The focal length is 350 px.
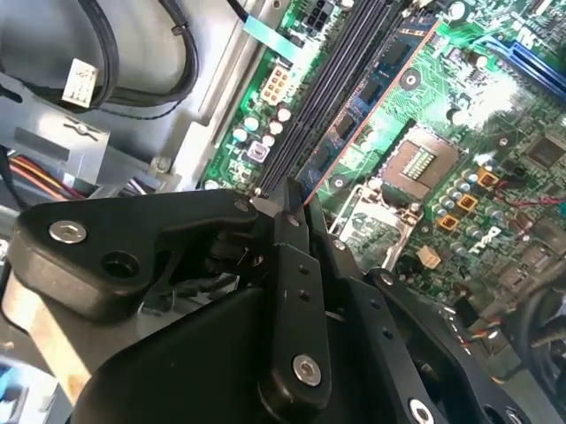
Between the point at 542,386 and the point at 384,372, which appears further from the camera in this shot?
the point at 542,386

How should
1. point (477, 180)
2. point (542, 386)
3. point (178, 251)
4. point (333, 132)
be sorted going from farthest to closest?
1. point (477, 180)
2. point (542, 386)
3. point (333, 132)
4. point (178, 251)

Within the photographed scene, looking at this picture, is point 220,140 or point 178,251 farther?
point 220,140

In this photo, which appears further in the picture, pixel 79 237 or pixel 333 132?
pixel 333 132

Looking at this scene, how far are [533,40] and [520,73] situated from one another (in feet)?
0.056

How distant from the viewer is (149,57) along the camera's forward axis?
20.9 centimetres

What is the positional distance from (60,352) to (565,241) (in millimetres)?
297

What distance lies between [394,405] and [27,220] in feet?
0.251

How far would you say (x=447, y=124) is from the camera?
21.2 cm

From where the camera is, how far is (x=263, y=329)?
0.244 ft

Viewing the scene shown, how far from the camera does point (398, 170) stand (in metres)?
0.225

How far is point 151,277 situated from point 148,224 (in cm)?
1.6

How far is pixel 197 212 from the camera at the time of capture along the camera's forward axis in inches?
3.76

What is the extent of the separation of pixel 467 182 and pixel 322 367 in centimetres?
20.8

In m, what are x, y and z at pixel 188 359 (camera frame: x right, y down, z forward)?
(-0.017, 0.027, 0.063)

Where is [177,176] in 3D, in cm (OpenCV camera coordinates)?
(-6.8, -2.3, 22.7)

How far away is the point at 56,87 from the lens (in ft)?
0.699

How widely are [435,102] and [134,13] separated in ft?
0.597

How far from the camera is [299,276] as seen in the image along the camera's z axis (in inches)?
3.48

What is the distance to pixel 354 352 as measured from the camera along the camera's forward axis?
0.079m

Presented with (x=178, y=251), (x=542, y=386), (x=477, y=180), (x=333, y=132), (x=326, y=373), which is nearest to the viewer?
(x=326, y=373)

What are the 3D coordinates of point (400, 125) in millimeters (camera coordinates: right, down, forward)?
(72, -52, 213)

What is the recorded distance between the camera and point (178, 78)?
0.215 meters
